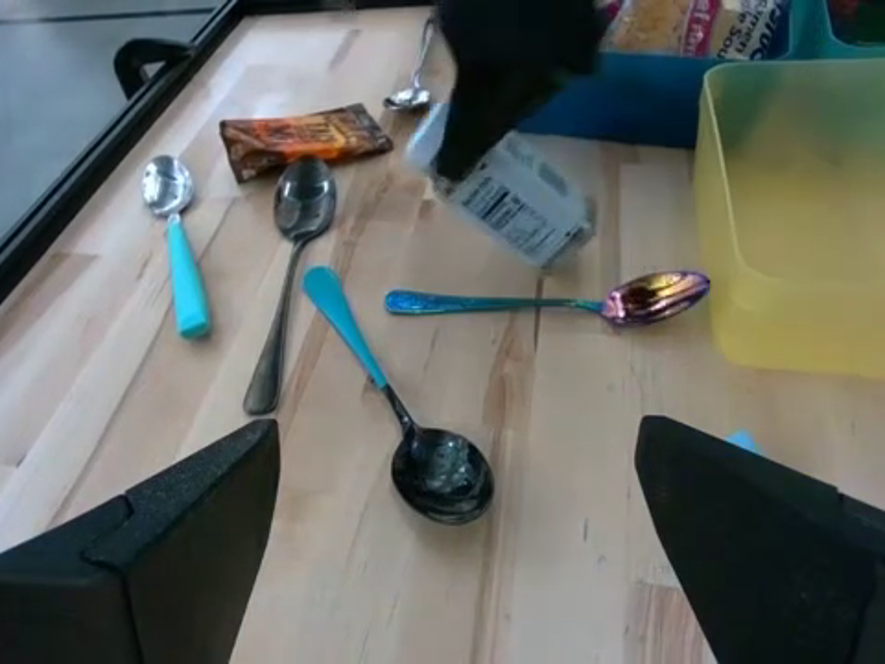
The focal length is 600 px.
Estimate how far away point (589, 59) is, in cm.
21.3
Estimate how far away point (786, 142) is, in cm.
38.4
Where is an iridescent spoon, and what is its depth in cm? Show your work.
Location: (651, 297)
Endpoints: (408, 315), (703, 295)
Size in the image = sqrt((703 - 408)**2 + (315 - 295)**2) = 296 px
Real size ~ 15.8 cm
Depth = focal length * real size / size in the image = 600 * 15.8 / 296 = 32.0 cm
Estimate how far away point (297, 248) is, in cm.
39.7
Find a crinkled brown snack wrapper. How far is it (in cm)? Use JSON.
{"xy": [336, 135], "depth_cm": 47.0}
